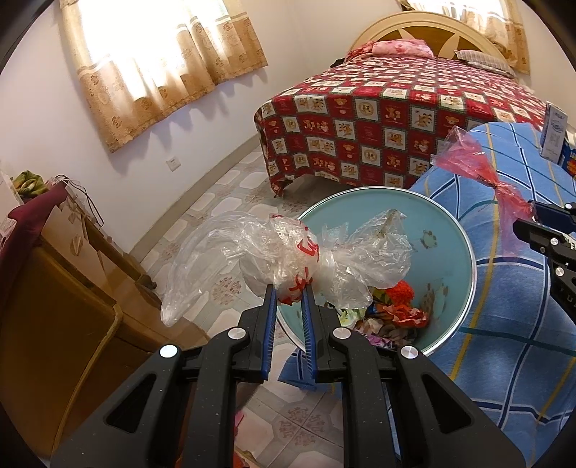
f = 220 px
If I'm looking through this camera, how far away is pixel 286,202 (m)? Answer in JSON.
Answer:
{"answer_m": 1.296}
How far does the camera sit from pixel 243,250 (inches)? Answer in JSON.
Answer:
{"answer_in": 4.8}
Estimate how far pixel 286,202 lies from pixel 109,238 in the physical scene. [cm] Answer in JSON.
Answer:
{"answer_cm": 108.7}
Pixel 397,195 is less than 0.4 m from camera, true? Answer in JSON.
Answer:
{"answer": true}
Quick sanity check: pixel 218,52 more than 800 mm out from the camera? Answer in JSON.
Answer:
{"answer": true}
